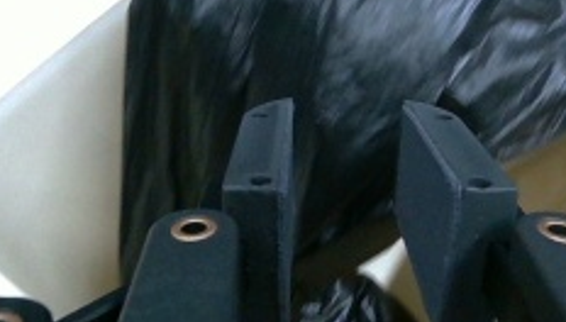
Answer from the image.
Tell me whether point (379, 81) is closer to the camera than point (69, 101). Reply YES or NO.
YES.
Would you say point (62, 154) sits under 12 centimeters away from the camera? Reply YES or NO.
NO.
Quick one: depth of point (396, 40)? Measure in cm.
13
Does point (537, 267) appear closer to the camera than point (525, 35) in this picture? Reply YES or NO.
YES.
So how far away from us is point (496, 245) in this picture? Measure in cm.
7
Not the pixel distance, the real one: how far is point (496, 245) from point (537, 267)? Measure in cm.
1
